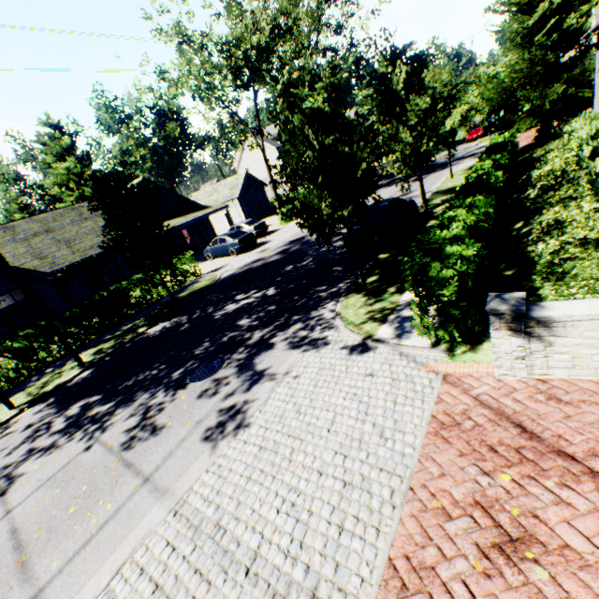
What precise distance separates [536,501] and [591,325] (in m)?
2.21

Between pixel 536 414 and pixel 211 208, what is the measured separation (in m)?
28.5

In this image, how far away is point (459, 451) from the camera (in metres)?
4.01

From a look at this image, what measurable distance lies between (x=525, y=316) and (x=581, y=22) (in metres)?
20.2

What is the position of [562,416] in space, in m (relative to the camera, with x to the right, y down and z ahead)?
(3.33, 1.49, 3.79)

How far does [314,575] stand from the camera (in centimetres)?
340

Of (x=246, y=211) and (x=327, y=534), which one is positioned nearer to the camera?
(x=327, y=534)

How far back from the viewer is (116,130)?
73.4m

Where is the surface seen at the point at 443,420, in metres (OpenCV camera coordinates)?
(2.18, 1.84, 4.54)

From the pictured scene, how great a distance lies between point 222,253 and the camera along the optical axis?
22.1 metres

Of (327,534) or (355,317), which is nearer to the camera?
(327,534)

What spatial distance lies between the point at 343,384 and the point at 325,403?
1.89 feet

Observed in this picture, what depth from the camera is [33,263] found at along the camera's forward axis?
2142 cm

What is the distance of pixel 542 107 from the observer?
16375 mm

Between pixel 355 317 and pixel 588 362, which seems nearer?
pixel 588 362

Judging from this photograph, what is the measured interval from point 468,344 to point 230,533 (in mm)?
5063

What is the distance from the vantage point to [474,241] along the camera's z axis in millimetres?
6336

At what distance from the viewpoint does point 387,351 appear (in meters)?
6.41

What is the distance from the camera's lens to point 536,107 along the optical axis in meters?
16.3

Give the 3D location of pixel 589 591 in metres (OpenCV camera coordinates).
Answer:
(2.39, 2.42, 2.47)

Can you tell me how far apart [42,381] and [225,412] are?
10.2 meters

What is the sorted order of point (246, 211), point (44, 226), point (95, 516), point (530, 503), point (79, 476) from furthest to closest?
point (246, 211) > point (44, 226) > point (79, 476) > point (95, 516) > point (530, 503)

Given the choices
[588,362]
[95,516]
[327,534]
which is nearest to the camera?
[327,534]
